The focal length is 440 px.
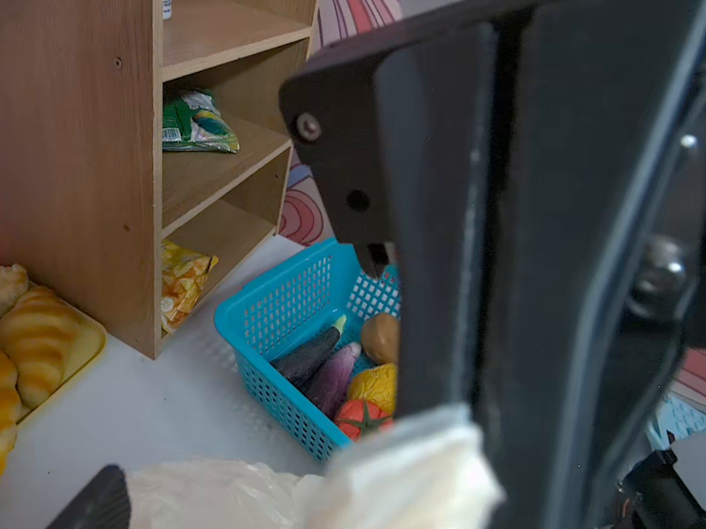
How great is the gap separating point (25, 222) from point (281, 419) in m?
0.370

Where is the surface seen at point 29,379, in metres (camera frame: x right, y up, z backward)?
(-0.332, -0.110, -0.414)

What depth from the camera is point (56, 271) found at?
49.4 centimetres

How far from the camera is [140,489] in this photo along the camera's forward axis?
9.57 inches

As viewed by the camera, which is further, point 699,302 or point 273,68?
point 273,68

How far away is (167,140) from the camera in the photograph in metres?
0.515

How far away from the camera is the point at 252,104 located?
2.133 ft

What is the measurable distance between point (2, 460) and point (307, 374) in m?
0.302

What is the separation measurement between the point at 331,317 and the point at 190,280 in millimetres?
204

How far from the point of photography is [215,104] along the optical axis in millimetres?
669

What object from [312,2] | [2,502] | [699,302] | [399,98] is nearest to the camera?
[399,98]

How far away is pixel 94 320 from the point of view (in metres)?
0.506

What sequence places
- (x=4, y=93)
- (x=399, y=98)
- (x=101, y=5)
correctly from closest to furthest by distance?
1. (x=399, y=98)
2. (x=101, y=5)
3. (x=4, y=93)

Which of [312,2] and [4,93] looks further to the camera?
[312,2]

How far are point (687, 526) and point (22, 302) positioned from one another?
0.648 metres

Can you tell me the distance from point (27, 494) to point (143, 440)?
0.105 m

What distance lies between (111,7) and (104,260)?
0.248 m

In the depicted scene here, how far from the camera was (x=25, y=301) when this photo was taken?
0.456 meters

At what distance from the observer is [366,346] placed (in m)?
0.585

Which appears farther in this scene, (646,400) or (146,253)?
(146,253)

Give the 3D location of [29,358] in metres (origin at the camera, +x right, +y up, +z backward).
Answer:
(-0.339, -0.092, -0.421)

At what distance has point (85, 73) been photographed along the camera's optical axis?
34.3cm

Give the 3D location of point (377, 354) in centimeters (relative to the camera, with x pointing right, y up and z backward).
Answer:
(2.7, -10.5, -57.3)
